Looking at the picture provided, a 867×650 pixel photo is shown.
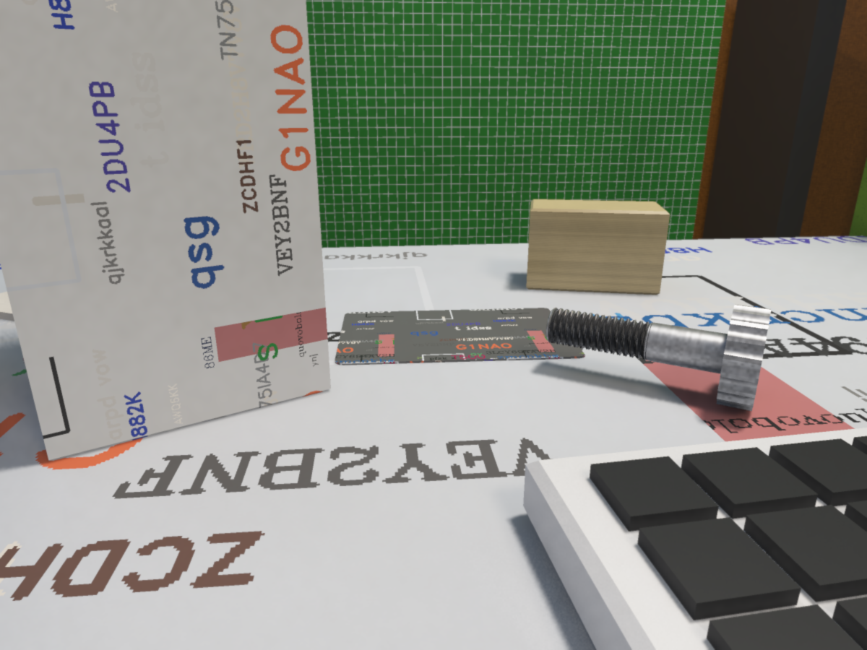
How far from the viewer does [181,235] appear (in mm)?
149

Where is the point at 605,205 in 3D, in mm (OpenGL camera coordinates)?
(80, 55, -282)

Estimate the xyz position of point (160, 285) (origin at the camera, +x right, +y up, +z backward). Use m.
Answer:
(-0.067, 0.010, -0.149)

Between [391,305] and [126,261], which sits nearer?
[126,261]

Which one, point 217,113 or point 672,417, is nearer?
point 217,113

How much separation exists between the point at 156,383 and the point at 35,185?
0.053 m

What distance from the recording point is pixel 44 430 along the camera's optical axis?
14.4cm

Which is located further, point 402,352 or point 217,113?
point 402,352

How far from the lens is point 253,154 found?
153mm

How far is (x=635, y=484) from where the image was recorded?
0.109 m

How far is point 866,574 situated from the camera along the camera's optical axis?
8.8cm

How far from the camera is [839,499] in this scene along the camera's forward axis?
0.107 meters

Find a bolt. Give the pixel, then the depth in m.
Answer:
(677,346), 0.174 m

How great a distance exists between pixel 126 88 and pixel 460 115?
499 millimetres

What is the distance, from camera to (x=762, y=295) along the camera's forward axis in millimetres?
278

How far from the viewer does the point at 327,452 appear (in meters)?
0.151

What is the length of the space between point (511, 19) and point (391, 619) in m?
0.587

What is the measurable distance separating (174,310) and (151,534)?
5.6cm
